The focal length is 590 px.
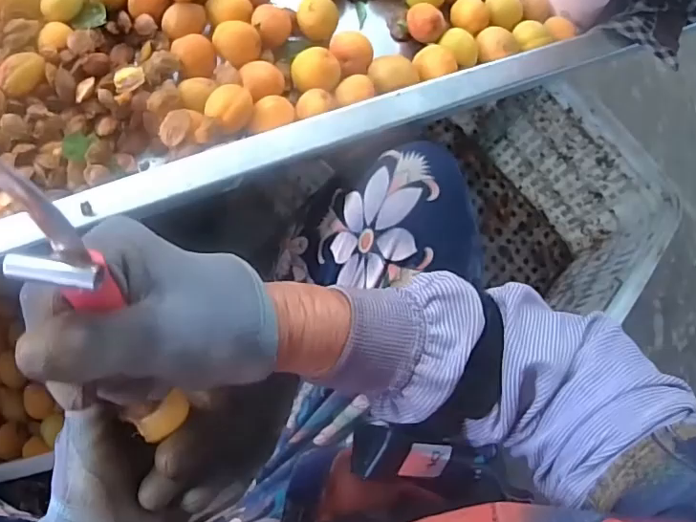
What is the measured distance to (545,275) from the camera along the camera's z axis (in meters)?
0.918

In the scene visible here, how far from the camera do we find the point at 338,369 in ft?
0.893

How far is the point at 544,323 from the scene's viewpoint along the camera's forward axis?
311mm

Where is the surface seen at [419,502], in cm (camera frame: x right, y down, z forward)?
(5.8, 16.4, 38.2)

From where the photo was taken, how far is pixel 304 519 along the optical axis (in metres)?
0.379

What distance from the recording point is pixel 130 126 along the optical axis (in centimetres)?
41.3

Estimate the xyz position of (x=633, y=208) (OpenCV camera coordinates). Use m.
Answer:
(0.418, -0.061, 0.771)

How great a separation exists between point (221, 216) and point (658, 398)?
0.678m

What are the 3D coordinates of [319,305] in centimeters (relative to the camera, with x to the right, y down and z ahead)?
(-1.3, 2.0, 26.6)

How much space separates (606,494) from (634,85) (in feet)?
3.570

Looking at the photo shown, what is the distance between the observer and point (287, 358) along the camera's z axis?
0.260 metres

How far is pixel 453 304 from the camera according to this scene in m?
0.294

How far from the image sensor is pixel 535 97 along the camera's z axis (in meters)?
0.772

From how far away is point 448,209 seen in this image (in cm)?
41.4
